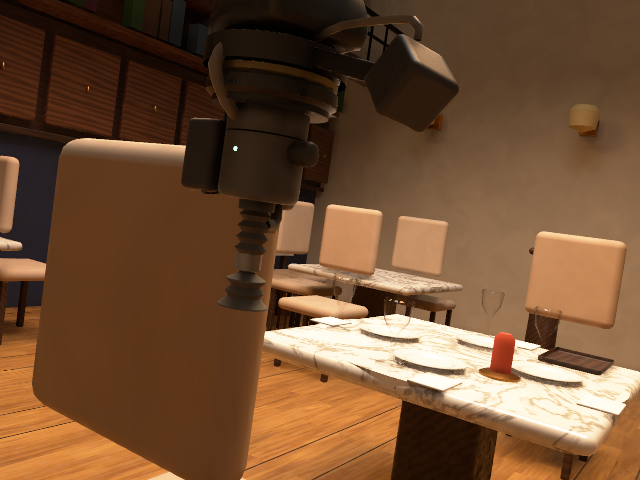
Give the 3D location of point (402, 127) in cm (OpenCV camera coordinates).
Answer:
(112.6, -153.5, 817.7)

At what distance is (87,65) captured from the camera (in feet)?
17.810

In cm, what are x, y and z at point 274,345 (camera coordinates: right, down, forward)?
(-16.1, 37.3, 212.1)

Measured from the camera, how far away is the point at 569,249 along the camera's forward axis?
3601mm

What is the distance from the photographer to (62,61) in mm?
5230

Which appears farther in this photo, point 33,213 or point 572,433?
point 33,213

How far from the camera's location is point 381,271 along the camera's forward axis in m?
5.659

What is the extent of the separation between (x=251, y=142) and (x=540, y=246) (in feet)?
12.145

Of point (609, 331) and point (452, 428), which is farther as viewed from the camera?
point (609, 331)

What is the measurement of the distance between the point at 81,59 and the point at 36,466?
3.957m

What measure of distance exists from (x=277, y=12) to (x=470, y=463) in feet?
7.210

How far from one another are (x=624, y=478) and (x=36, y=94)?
513.7 cm

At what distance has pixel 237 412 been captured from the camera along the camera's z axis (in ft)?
2.875

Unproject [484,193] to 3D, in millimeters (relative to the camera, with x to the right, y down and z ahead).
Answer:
(2058, -582, 7495)

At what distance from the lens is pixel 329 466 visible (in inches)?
115.31

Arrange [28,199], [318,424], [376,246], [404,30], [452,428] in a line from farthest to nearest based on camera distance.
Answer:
[404,30]
[28,199]
[376,246]
[318,424]
[452,428]

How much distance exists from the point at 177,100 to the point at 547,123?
14.016 ft

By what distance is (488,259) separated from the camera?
7432 mm

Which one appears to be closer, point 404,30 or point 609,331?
point 609,331

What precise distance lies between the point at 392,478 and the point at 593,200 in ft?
17.850

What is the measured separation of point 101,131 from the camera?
18.508ft

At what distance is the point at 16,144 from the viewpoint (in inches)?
202.56

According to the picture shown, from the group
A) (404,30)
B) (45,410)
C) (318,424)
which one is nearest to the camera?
(45,410)
